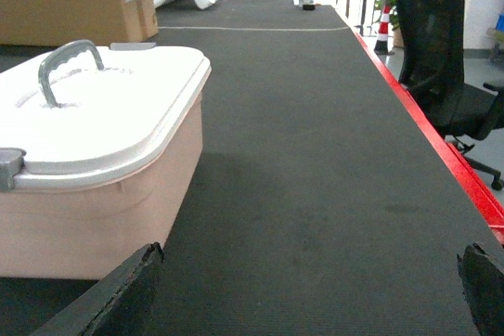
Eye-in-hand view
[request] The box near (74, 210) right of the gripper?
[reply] No.
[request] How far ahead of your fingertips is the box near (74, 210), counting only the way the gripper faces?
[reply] 15.7 cm.
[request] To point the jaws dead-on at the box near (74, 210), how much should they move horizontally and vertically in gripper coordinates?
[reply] 16.9 cm left; 10.2 cm down.
